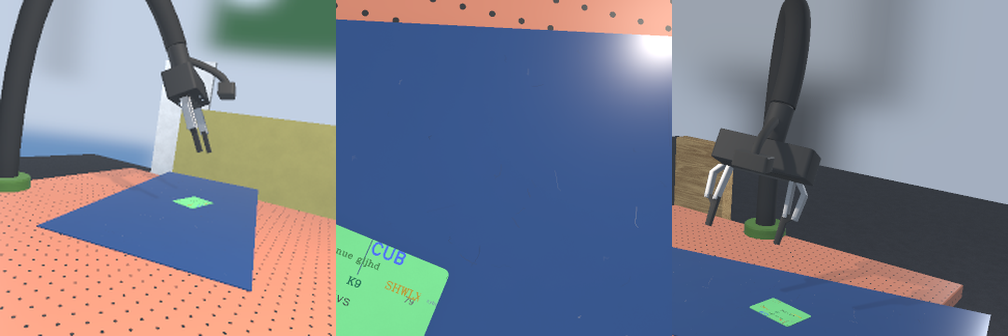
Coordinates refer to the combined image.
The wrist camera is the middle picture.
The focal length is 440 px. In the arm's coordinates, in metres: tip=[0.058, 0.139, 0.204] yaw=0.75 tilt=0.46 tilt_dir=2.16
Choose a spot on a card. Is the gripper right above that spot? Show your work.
Card: at (349, 280)
Going straight down, the gripper lands at: (479, 252)
Offset right in the picture ≈ -0.064 m
Offset up in the picture ≈ -0.013 m
Picture right, in the arm's axes = (cos(yaw), sin(yaw)) = (cos(0.75), sin(0.75)) = (0.732, 0.682)
Picture up, in the arm's axes = (-sin(yaw), cos(yaw)) = (-0.682, 0.732)
Move = offset right × picture right + offset up × picture up = -0.064 × (0.732, 0.682) + (-0.013) × (-0.682, 0.732) = (-0.038, -0.053) m
Goal = tip + move = (0.058, 0.139) + (-0.038, -0.053) = (0.020, 0.086) m
Length of the move = √((-0.038)² + (-0.053)²) = 0.065 m
Lined up (within 0.02 m)? 0.065 ≥ 0.02, so no
